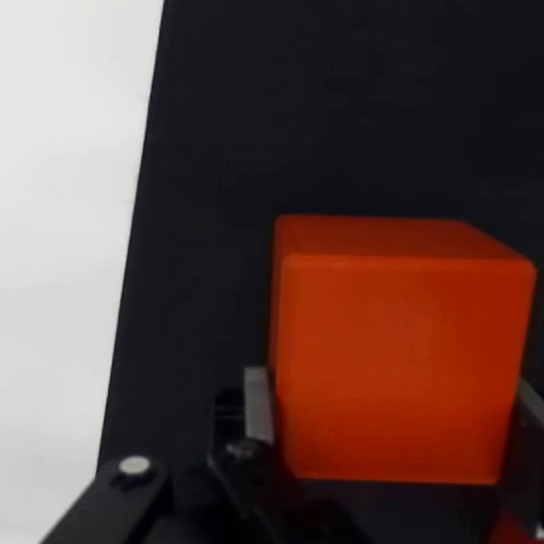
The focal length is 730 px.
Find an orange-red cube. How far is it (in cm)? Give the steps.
Location: (405, 356)
Edges: (271, 345), (522, 356)
Span in pixels = sqrt((522 - 271)^2 + (356 - 345)^2) = 251 px
Physical span: about 5.3 cm
Distance from the camera = focal length * physical span / span in pixels = 730 * 5.3 / 251 = 15.4 cm
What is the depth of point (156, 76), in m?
0.216
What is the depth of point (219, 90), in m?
0.216
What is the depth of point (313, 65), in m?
0.212
